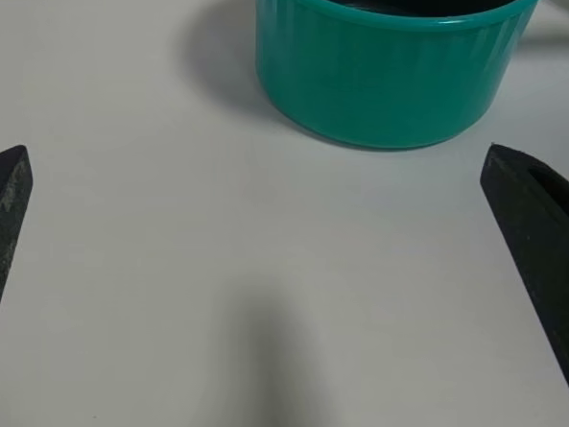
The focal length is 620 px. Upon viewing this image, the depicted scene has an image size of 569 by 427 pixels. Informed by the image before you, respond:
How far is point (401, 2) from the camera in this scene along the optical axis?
0.31 metres

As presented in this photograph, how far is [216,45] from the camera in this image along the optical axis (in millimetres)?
298

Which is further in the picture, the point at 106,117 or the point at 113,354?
the point at 106,117

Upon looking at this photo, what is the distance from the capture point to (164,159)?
248 mm

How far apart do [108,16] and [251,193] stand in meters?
0.14

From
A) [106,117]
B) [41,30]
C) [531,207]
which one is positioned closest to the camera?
[531,207]

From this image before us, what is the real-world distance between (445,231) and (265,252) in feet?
0.22

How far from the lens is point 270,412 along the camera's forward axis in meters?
0.19

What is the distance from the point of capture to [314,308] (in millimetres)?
210

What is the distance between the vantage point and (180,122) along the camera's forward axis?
26.2 cm

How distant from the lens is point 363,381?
0.643 feet

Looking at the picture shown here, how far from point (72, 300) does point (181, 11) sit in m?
0.18

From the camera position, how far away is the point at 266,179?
0.802 ft

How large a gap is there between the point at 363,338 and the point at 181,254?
0.07 metres

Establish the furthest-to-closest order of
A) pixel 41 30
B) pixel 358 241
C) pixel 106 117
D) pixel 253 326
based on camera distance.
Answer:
pixel 41 30 > pixel 106 117 > pixel 358 241 > pixel 253 326

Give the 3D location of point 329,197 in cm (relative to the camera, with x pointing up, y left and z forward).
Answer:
(0.7, -1.6, 24.1)

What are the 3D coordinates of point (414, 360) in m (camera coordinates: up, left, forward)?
(-0.045, -0.039, 0.202)

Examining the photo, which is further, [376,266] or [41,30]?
[41,30]

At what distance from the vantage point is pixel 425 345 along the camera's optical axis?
0.673 ft

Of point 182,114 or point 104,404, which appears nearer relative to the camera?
point 104,404

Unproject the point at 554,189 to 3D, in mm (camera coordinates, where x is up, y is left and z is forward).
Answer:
(4, -44, 109)

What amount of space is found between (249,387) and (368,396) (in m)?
0.04

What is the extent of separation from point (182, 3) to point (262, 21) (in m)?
0.10
